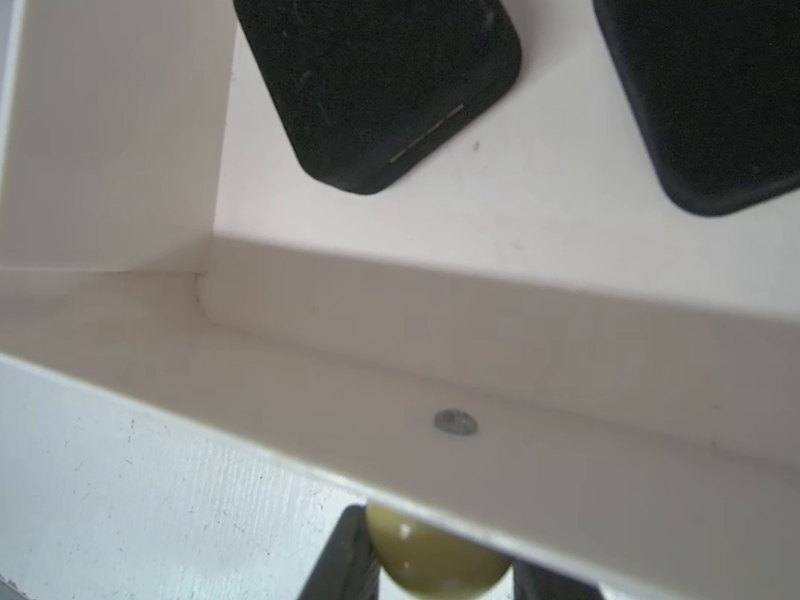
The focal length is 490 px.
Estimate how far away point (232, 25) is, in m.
0.15
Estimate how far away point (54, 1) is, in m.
0.11
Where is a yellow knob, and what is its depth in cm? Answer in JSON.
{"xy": [436, 564], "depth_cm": 7.8}
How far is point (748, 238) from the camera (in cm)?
9.8
